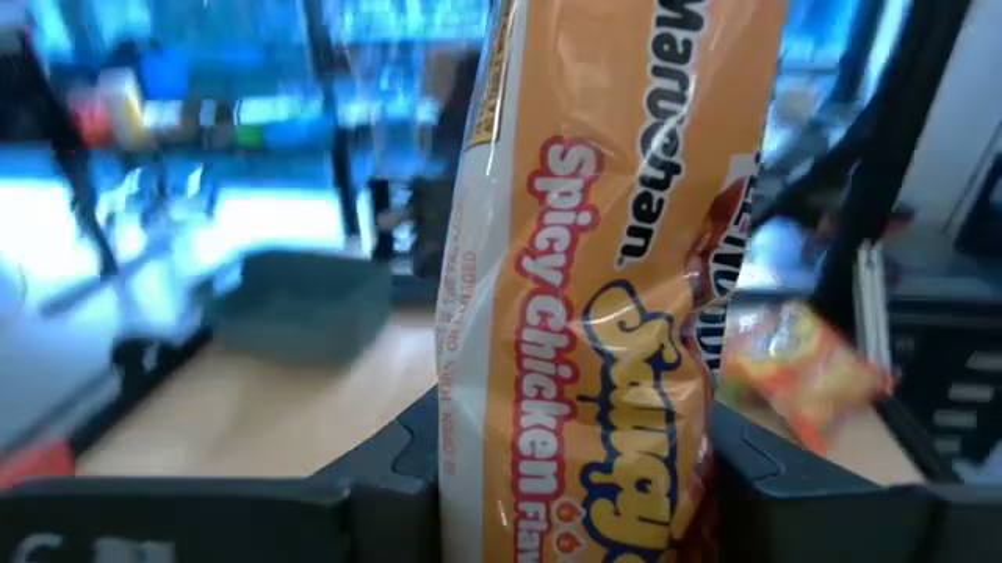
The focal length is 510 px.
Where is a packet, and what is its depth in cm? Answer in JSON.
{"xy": [623, 85], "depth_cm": 6.1}
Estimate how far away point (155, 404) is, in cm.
50.3
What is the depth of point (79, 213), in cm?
243.6
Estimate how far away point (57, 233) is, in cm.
299.6
